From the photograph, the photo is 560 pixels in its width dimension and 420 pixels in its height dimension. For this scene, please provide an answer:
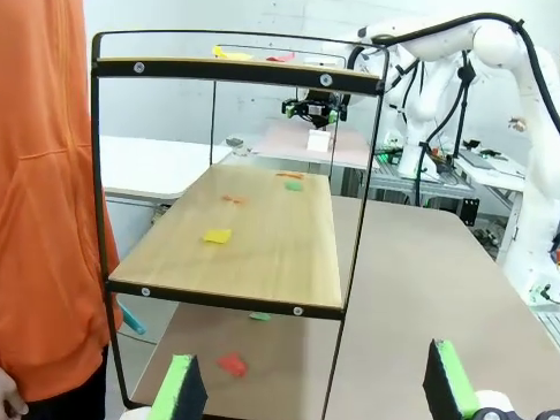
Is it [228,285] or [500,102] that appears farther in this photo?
[500,102]

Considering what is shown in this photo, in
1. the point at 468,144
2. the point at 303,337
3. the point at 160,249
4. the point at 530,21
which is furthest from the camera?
the point at 530,21

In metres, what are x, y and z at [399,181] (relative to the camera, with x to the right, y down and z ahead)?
(0.579, -0.146, 1.966)

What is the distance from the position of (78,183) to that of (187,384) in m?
0.489

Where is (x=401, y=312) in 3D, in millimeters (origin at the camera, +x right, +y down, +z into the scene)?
(189, 157, 611)

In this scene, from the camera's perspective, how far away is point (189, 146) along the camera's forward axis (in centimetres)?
150.5

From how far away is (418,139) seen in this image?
1.894m

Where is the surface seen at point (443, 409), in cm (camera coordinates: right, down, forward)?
(4.9, 5.9, 10.8)

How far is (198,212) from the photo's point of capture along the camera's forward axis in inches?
19.05

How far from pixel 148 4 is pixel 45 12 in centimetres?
224.0

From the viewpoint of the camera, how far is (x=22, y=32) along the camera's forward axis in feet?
1.278

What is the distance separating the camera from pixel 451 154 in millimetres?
2379

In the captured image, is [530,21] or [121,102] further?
[530,21]

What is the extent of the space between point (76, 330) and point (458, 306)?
0.592m

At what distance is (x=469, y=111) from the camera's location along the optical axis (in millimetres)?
3374

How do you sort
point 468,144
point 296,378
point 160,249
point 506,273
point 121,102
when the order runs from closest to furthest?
point 160,249
point 296,378
point 506,273
point 121,102
point 468,144

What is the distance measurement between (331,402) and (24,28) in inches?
22.01

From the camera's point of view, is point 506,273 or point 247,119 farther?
point 247,119

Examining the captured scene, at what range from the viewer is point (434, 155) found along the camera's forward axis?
226.2 cm

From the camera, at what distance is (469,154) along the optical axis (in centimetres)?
248.1

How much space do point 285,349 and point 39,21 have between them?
52.3 cm

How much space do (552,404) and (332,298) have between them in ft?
1.195

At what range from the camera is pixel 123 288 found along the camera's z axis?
0.333 metres
